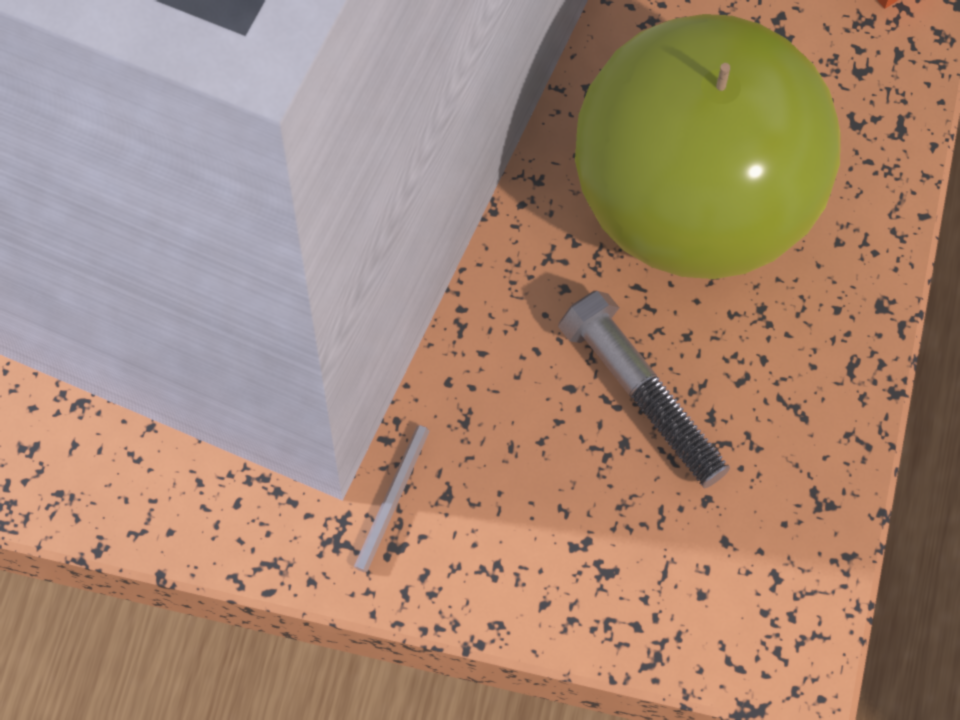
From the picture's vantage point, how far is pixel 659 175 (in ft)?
1.838

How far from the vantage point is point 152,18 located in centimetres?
39.1

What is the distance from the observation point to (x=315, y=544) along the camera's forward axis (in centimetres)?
58.2

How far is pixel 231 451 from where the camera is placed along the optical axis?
590mm

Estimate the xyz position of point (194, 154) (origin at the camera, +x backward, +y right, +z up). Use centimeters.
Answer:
(-41.3, -5.6, 4.1)

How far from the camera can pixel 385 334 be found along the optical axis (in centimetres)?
55.3

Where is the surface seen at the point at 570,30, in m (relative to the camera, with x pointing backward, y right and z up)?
(-0.641, 0.028, 0.101)

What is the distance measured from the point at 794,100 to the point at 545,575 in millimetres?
147

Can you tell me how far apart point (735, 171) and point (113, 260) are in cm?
17.0

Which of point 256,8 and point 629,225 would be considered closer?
point 629,225

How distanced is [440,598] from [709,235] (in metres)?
0.124

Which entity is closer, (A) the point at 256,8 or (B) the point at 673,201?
(B) the point at 673,201

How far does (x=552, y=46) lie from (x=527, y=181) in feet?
0.133

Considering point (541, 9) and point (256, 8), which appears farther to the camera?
point (256, 8)

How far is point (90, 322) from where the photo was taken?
0.539 meters

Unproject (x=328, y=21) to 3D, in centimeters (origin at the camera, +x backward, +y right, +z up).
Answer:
(-39.1, -2.8, 6.3)

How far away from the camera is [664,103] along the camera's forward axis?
56.0 cm

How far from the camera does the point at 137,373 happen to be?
1.843 feet

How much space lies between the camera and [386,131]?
0.465 metres

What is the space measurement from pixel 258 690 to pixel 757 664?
68.1cm

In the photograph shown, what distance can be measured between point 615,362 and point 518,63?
0.289 feet
